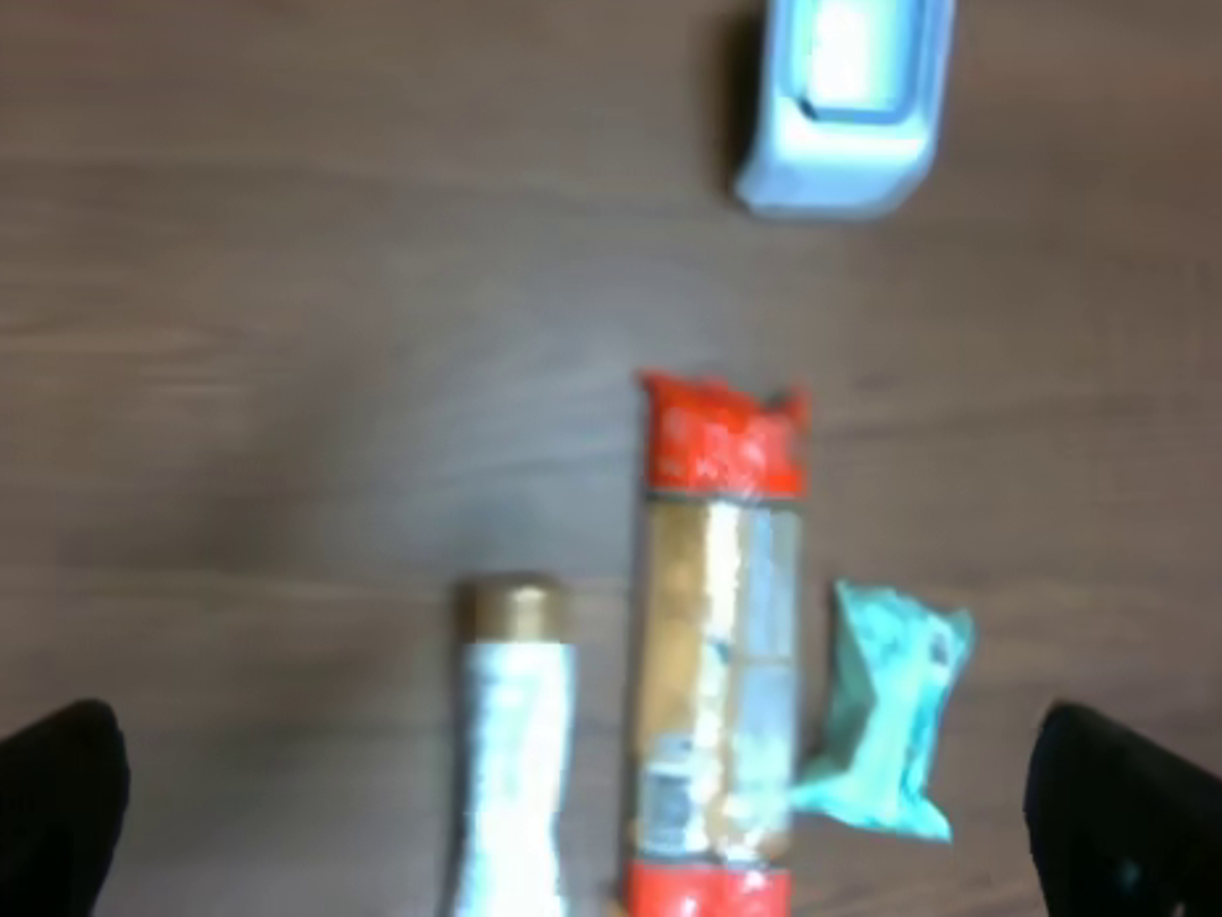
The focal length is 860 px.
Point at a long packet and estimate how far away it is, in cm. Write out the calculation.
Pixel: (718, 658)
Edges: (631, 643), (799, 649)
Size in pixels = sqrt((799 - 631)**2 + (649 - 643)**2) = 168 px
Physical size ~ 8.6 cm
Depth = focal length * physical size / size in pixels = 860 * 8.6 / 168 = 44.0 cm
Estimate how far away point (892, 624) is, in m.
0.46
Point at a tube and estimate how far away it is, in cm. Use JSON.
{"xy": [511, 763], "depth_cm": 38.7}
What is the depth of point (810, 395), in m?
0.49
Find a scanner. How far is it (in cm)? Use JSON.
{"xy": [850, 80], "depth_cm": 42.4}
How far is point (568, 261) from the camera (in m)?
0.47
